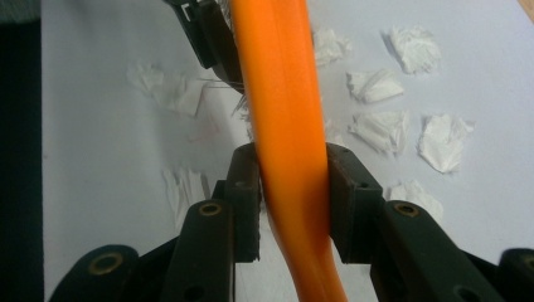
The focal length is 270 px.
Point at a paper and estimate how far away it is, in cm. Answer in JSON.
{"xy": [447, 130], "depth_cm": 24.0}
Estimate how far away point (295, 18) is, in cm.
7.8
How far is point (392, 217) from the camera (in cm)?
6.7
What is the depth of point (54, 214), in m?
0.167
